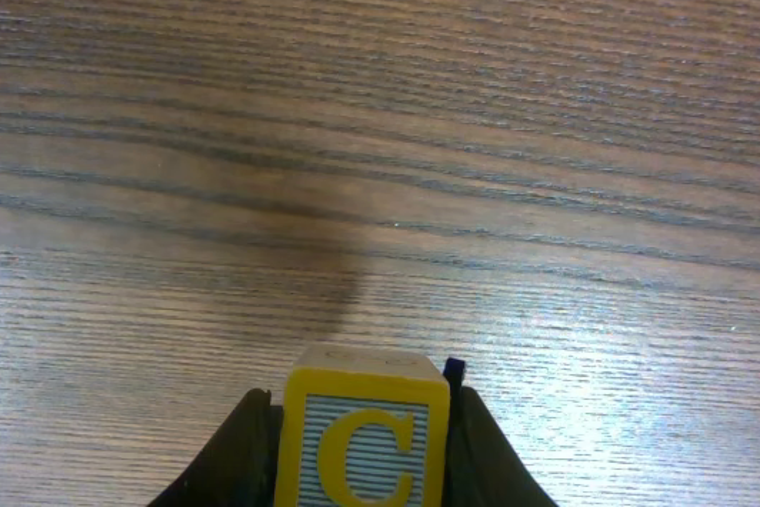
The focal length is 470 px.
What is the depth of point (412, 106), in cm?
11.3
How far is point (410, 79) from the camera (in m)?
0.112
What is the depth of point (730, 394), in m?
0.142
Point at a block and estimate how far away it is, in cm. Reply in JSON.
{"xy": [362, 450], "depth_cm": 7.6}
